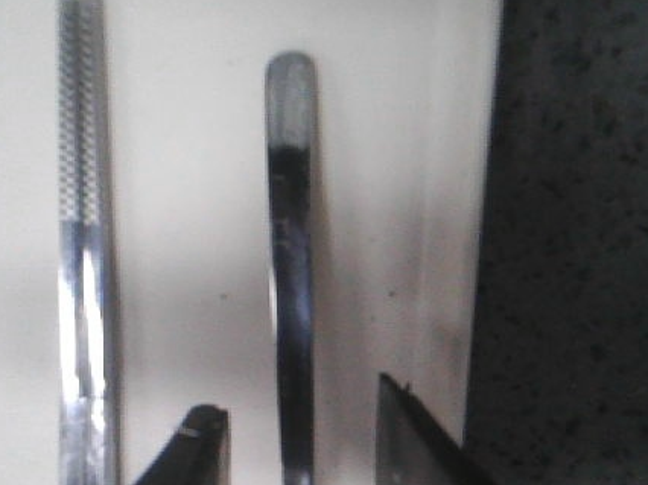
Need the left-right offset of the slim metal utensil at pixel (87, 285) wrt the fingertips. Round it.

4 cm left, roughly.

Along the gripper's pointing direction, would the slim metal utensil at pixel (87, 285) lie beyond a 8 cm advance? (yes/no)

No.

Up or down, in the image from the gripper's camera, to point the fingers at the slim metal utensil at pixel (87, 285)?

Nudge it up.

